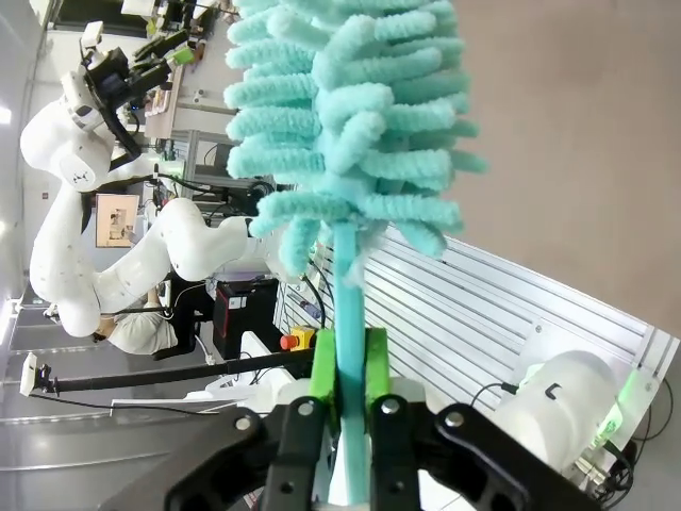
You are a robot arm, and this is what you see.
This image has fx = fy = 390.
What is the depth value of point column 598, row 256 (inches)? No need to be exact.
14
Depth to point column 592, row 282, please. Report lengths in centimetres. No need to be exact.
37
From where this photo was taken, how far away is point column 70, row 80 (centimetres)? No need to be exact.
42
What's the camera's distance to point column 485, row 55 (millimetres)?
463
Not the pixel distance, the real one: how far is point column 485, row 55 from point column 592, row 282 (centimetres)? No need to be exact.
34
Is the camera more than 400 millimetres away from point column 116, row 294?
yes
